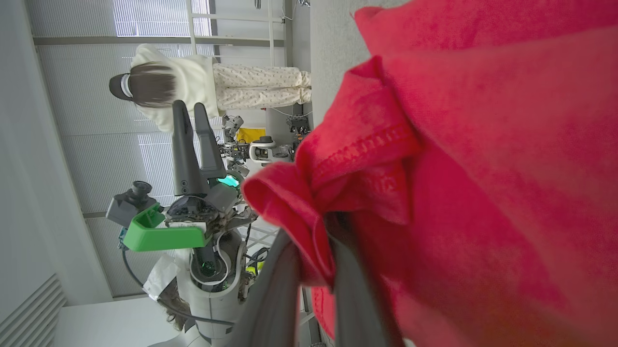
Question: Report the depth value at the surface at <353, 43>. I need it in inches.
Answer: 8.7

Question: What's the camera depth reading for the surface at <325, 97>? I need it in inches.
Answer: 13.1

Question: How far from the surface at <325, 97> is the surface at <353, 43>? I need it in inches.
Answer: 4.5

